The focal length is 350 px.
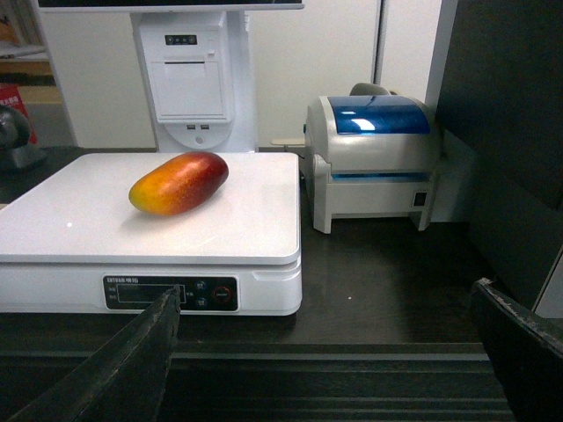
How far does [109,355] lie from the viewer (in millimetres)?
74

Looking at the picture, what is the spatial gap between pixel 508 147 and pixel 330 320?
0.239 m

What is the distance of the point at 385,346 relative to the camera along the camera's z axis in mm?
358

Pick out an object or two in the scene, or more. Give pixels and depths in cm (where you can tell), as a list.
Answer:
- dark red mango (180,182): 37.7 cm
- scale (106,224)

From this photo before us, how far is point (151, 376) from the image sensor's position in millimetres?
83

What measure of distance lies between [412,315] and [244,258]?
0.646ft

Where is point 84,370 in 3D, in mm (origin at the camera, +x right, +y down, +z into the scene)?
(-40, 30, 70)

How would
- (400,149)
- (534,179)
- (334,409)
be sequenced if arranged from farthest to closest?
1. (400,149)
2. (334,409)
3. (534,179)

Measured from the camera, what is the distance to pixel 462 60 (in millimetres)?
402

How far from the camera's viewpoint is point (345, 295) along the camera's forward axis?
415 millimetres

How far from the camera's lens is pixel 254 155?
0.571 metres

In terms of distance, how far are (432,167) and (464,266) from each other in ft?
0.452

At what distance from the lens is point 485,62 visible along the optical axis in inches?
13.90

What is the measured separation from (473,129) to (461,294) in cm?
18.8

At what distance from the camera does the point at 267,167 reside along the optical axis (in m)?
0.525

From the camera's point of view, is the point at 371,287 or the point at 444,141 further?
the point at 444,141

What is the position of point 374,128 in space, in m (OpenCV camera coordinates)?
(0.115, -0.120, 0.471)

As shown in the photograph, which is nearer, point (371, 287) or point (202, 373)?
point (202, 373)
